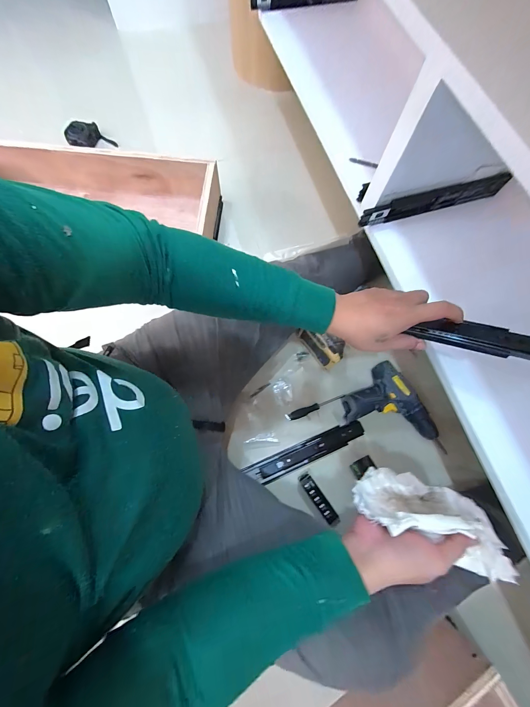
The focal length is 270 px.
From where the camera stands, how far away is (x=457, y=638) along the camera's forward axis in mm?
449

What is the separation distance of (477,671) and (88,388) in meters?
0.675

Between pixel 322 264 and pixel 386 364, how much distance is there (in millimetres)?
269

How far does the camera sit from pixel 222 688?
259mm

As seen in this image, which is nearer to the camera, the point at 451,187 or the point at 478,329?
the point at 478,329

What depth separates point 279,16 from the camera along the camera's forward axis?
708 millimetres

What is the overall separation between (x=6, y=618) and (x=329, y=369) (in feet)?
1.922

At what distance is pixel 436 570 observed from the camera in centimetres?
29.7

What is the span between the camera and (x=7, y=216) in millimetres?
182

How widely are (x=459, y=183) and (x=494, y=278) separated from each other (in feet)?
0.664

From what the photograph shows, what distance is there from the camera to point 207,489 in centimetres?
41.8

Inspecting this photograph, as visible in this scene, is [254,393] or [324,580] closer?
[324,580]

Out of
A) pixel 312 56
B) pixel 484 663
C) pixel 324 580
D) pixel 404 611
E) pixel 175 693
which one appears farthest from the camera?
pixel 312 56

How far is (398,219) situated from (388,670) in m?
0.667

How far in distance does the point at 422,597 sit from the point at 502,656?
25.6 centimetres

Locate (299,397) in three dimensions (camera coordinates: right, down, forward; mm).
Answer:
(81, 103, 633)

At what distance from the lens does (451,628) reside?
1.524ft

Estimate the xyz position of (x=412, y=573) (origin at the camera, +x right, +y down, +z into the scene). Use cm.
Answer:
(16.3, 24.3, 29.7)

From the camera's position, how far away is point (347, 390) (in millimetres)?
632

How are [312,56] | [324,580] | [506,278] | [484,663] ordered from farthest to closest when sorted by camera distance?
[312,56] > [506,278] > [484,663] > [324,580]

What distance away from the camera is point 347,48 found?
0.707 m

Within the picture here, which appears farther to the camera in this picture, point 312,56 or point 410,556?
point 312,56

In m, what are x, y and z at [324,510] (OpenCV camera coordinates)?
(0.113, 0.301, 0.515)
